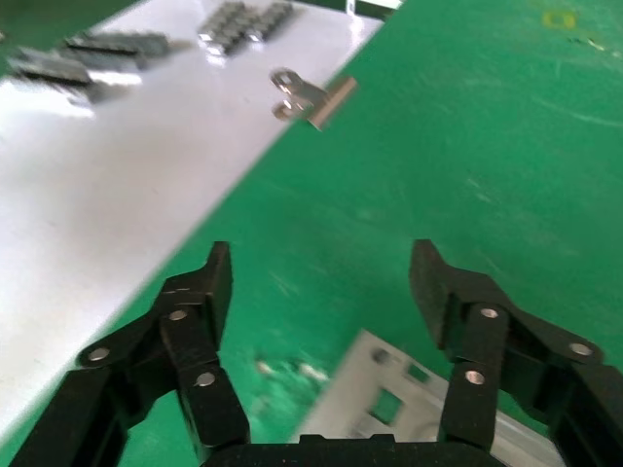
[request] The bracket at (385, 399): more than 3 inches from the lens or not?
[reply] Yep
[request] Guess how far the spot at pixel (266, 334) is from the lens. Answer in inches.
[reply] ~9.0 inches
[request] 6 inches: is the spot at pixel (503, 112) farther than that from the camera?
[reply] Yep
